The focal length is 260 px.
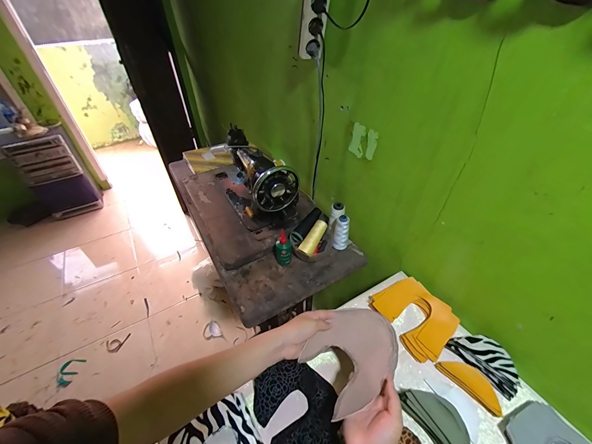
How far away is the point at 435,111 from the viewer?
0.495 meters

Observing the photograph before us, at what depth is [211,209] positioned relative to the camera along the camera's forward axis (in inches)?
35.29

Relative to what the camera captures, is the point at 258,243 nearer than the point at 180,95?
Yes

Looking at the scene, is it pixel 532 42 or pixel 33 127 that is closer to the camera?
pixel 532 42

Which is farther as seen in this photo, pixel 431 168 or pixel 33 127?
pixel 33 127

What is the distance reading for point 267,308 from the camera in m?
0.648

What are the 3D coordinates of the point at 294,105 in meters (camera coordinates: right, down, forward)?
(-0.007, -0.397, 0.901)

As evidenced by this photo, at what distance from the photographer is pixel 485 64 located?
0.395 meters

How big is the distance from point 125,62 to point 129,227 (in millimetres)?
1062

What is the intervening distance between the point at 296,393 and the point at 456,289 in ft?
1.329

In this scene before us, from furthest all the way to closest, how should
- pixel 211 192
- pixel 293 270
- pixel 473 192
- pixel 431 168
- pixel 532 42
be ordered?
pixel 211 192, pixel 293 270, pixel 431 168, pixel 473 192, pixel 532 42

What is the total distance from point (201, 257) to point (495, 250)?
1.592 metres

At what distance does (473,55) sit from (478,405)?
604 millimetres

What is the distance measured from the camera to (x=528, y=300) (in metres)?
0.458

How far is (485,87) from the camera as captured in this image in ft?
1.330

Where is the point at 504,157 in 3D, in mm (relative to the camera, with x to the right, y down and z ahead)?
(331, -102, 417)

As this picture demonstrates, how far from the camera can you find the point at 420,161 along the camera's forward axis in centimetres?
55.7

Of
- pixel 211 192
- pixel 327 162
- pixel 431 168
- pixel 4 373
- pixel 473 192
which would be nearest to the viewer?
pixel 473 192

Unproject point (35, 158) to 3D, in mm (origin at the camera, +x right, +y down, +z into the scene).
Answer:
(-1641, -397, 1658)

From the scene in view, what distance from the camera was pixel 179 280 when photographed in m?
1.573

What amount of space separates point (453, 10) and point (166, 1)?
5.803ft

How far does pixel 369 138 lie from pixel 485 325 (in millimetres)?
483

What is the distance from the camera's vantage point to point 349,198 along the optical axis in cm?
80.1
